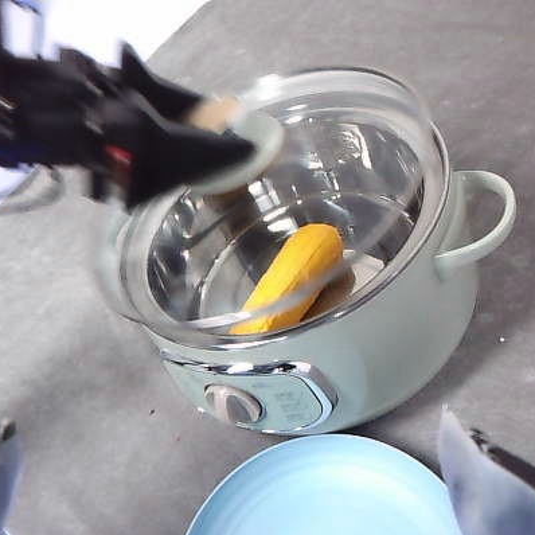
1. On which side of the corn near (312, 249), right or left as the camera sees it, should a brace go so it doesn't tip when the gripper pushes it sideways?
right
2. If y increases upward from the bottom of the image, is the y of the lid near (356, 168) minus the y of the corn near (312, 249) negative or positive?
positive
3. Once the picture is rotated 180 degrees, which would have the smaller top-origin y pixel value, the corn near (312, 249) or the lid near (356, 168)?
the corn
